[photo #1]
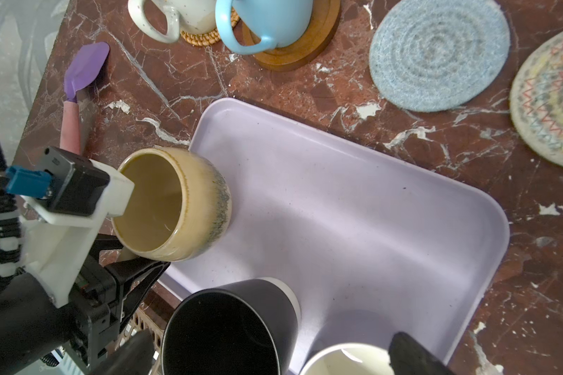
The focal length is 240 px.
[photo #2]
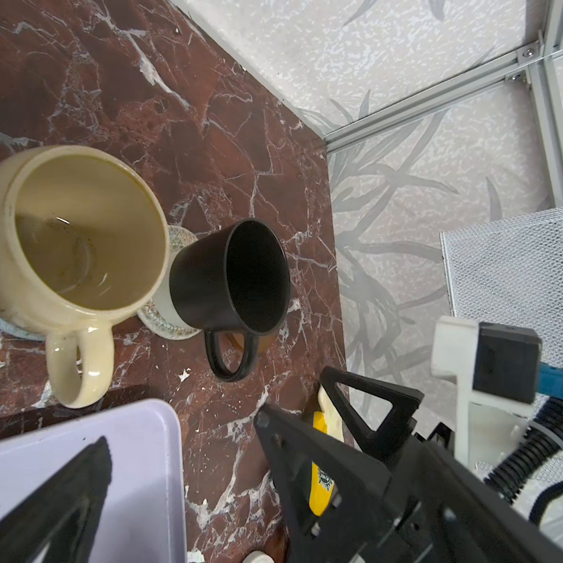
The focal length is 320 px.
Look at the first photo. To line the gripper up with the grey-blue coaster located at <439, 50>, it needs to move six inches right.
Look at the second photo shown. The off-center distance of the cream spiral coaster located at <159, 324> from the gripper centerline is four inches left.
